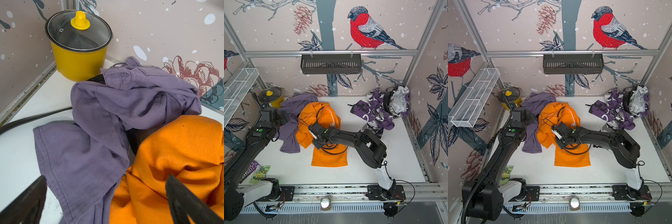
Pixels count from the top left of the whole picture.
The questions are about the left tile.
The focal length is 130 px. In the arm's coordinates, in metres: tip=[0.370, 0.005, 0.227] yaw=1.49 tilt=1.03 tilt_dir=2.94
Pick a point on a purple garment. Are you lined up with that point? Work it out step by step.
Purple garment: pixel (102, 116)
Where the gripper would land if it went straight down: (86, 188)
Gap right in the image ≈ 0.022 m
Gap up in the image ≈ 0.133 m
Image right, in the arm's axes = (cos(yaw), sin(yaw)) = (cos(1.49), sin(1.49)) = (0.081, 0.997)
Image up, in the arm's axes = (-sin(yaw), cos(yaw)) = (-0.997, 0.081)
Move = gap right * image right + gap up * image up = 0.022 * (0.081, 0.997) + 0.133 * (-0.997, 0.081) = (-0.131, 0.033) m
Goal = tip + move = (0.370, 0.005) + (-0.131, 0.033) = (0.239, 0.038) m
Length of the move = sqrt((-0.131)^2 + 0.033^2) = 0.135 m
Lined up (within 0.02 m)? 0.135 >= 0.02, so no
